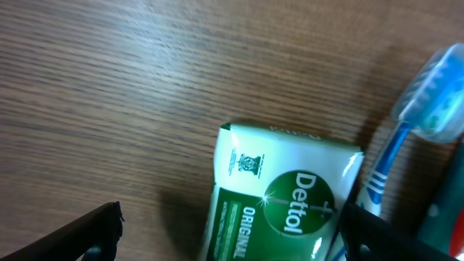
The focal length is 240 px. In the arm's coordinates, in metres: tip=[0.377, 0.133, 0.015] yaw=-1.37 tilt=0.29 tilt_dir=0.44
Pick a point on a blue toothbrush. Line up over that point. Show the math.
Blue toothbrush: at (425, 112)
Going straight down, the gripper lands at: (230, 214)
Gap right in the image: about 0.079 m
Gap up in the image: about 0.042 m
Image right, in the arm's axes = (cos(yaw), sin(yaw)) = (cos(-1.37), sin(-1.37)) = (0.199, -0.980)
Image up, in the arm's axes = (-sin(yaw), cos(yaw)) = (0.980, 0.199)
Move = gap right * image right + gap up * image up = 0.079 * (0.199, -0.980) + 0.042 * (0.980, 0.199) = (0.057, -0.069) m
Goal = tip + move = (0.377, 0.133) + (0.057, -0.069) = (0.434, 0.064) m
Distance to move = sqrt(0.057^2 + (-0.069)^2) = 0.089 m
Already lined up (within 0.02 m)? 0.089 >= 0.02, so no
